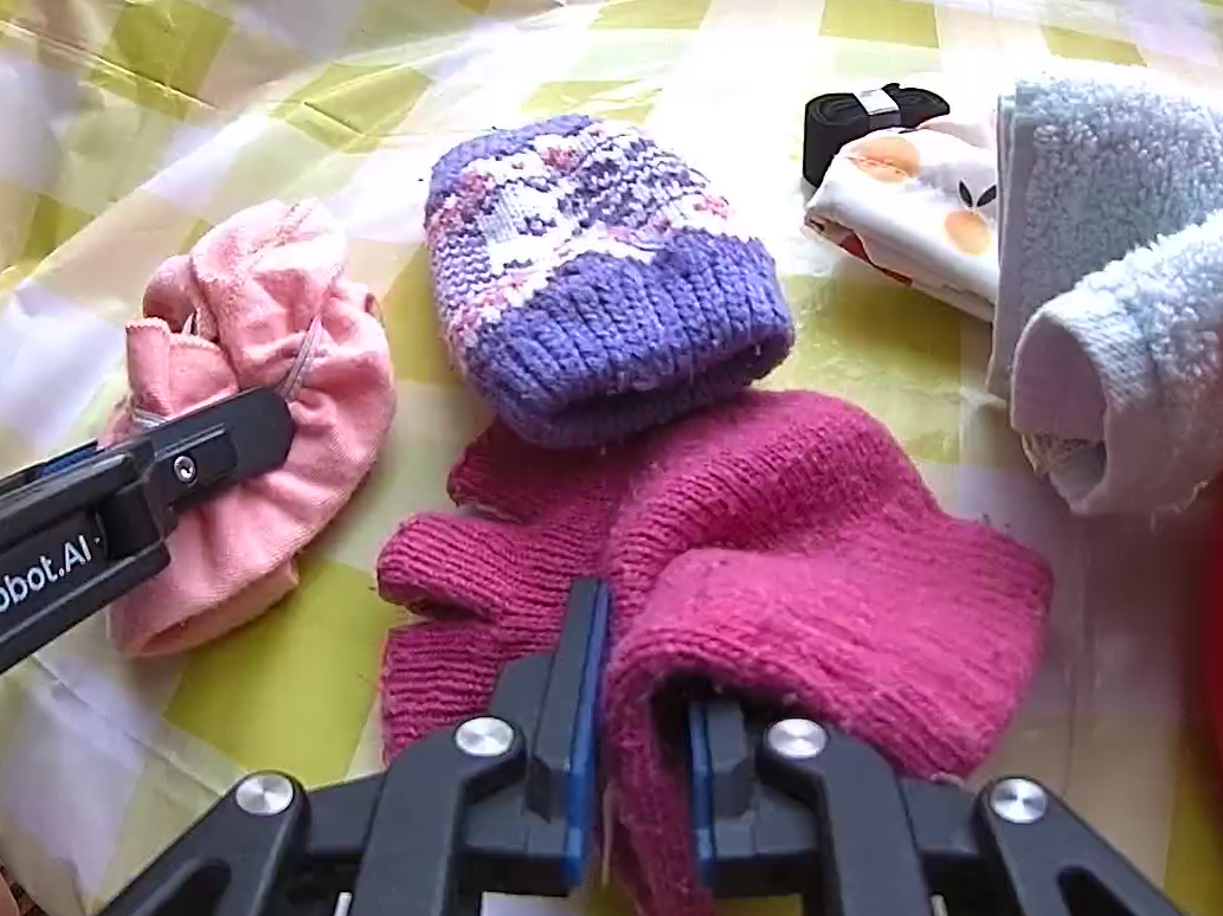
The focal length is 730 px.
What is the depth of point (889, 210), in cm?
17.0
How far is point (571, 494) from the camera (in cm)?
14.5
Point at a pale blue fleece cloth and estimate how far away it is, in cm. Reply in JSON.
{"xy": [1182, 285], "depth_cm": 8.3}
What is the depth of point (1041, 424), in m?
0.121
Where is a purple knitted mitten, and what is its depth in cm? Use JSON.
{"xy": [602, 285], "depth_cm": 14.1}
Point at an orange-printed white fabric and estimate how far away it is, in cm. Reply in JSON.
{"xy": [921, 202], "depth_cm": 16.9}
